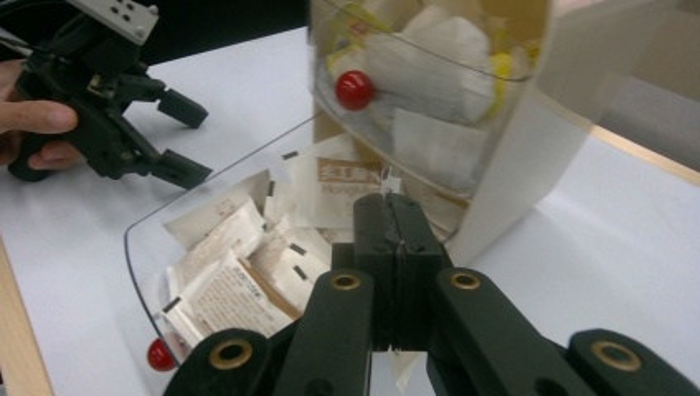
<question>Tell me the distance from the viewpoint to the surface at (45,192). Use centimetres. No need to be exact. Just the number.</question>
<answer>28</answer>
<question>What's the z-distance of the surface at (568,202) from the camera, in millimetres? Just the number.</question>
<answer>316</answer>
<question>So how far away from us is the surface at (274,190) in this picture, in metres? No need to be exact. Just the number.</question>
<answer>0.22</answer>
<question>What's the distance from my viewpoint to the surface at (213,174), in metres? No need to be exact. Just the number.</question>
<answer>0.31</answer>
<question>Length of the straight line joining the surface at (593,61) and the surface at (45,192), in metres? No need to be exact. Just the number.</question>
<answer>0.37</answer>
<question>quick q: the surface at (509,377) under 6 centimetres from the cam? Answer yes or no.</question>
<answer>yes</answer>
